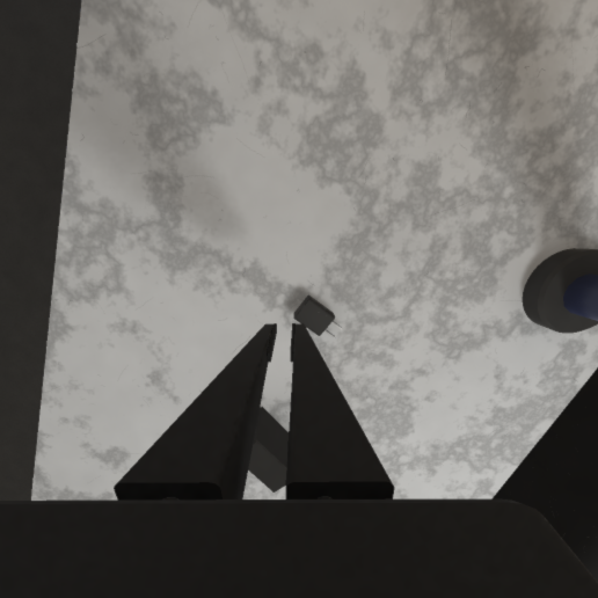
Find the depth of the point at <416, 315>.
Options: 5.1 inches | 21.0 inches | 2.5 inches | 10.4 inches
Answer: 10.4 inches
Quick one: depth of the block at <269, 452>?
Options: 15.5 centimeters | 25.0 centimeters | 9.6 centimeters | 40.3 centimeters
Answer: 25.0 centimeters
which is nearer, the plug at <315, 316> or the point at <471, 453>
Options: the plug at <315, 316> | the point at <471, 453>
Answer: the plug at <315, 316>
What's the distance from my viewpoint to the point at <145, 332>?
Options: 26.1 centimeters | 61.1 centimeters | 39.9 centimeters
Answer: 26.1 centimeters
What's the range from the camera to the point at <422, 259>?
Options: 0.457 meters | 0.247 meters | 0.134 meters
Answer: 0.247 meters
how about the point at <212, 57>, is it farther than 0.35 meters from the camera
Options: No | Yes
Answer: No
